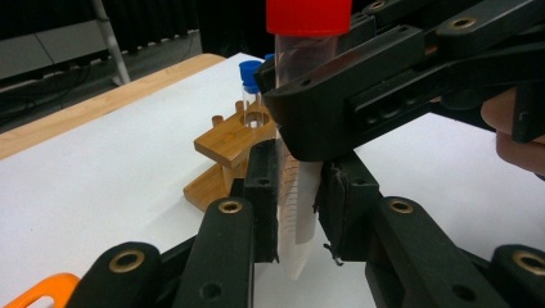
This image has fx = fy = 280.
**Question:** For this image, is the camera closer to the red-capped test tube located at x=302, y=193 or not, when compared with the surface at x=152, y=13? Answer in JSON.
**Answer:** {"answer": true}

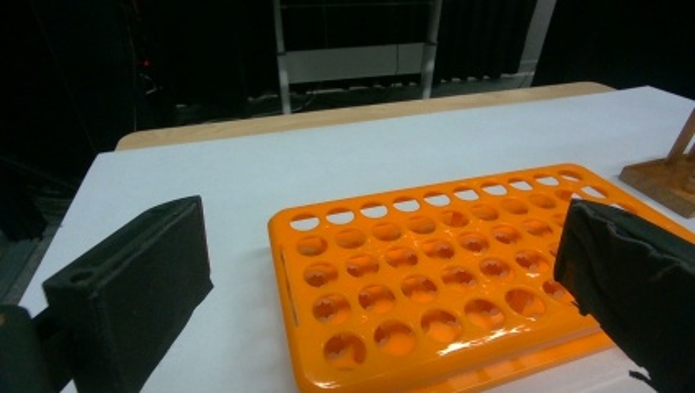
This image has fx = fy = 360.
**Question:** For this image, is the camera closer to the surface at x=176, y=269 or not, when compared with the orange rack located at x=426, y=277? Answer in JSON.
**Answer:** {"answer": true}

